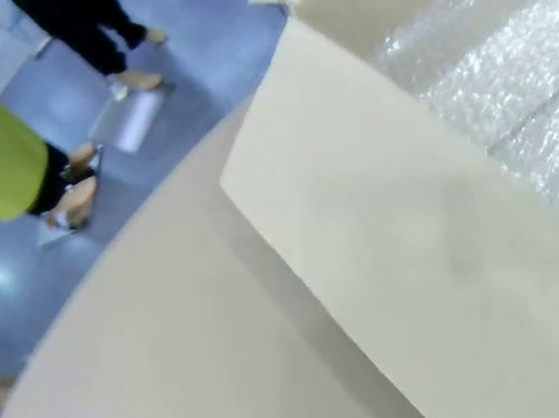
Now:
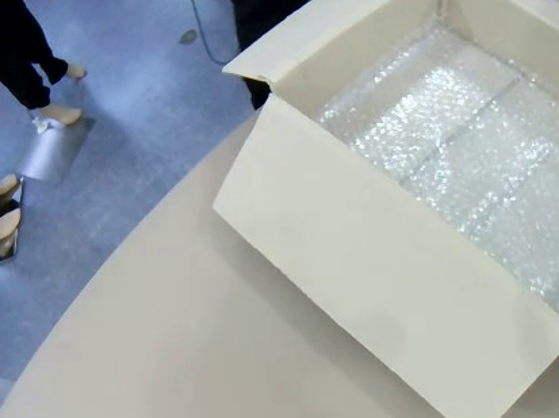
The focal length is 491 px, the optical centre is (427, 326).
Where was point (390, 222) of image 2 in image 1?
[463, 212]
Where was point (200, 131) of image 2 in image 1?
hidden
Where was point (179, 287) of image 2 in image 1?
[179, 289]
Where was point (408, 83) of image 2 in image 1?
[504, 11]
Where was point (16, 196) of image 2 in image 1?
[94, 164]
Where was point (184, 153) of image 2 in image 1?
hidden
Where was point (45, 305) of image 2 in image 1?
hidden
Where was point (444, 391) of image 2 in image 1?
out of view
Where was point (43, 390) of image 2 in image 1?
[34, 402]
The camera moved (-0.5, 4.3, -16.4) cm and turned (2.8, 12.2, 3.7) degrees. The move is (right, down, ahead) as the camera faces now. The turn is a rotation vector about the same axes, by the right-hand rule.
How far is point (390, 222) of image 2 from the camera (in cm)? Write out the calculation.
Match in image 1: (463, 212)
Lens distortion: small
With the camera's turn undone = (463, 212) rotated by (-2.8, -12.2, -3.7) degrees = (351, 238)
Shift in x = 351 − 390 = -39 px
Pixels from centre = 351 − 427 = -76 px
Depth = (focal length × move right − pixels from centre × move ahead) / shift = (491 × (-0.5) − (-76) × (-16.4)) / (-39) = (-245.5 − 1246.4) / (-39) = -1491.9 / (-39) = 38.3 cm
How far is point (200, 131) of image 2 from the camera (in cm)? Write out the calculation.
Match in image 1: hidden, so can't triangulate
Estimated depth ≈ 147.6 cm
